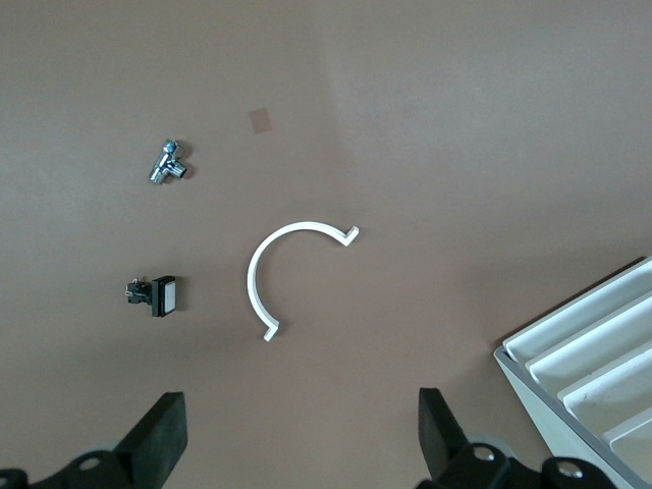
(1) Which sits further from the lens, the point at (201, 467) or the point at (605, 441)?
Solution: Looks like the point at (201, 467).
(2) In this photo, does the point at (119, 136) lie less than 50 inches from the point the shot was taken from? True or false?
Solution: True
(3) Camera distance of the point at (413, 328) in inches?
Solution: I'd estimate 22.4 inches.
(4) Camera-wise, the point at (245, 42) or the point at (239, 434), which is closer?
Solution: Going with the point at (245, 42).
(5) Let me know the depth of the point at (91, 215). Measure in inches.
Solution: About 20.8 inches.
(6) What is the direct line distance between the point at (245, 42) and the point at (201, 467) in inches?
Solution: Best guess: 23.9 inches.
